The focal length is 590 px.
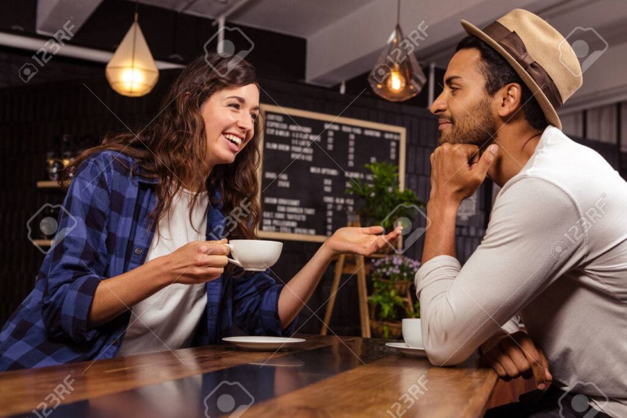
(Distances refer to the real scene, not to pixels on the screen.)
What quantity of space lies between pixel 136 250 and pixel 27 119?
446cm

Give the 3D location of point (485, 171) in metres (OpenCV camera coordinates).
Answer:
(0.41, -0.09, 1.40)

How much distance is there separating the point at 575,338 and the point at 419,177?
442 centimetres

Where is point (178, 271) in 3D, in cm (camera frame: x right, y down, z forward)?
(-29, 13, 128)

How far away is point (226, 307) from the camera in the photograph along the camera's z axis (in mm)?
1799

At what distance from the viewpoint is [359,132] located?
5.31 meters

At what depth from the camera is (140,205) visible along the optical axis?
1.63 meters

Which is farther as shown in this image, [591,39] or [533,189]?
[591,39]

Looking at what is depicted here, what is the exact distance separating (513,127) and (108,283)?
1077 millimetres

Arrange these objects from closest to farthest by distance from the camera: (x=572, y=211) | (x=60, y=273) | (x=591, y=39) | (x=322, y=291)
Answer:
(x=572, y=211) < (x=60, y=273) < (x=322, y=291) < (x=591, y=39)

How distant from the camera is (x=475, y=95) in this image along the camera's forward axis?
5.16ft

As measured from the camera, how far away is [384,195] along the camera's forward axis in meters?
4.44

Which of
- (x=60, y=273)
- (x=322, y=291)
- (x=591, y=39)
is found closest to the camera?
(x=60, y=273)

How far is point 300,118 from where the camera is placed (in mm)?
5027

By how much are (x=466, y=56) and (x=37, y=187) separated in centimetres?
452

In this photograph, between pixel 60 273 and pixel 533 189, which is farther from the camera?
pixel 60 273

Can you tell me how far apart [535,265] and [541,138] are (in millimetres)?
380

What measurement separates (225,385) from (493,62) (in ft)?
3.63

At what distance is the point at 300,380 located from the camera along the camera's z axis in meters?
0.99

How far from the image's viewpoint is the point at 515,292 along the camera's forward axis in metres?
1.17

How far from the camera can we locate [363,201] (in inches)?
206

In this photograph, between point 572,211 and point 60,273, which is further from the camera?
point 60,273

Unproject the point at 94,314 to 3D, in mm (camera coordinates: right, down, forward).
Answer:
(-502, 241, 1362)
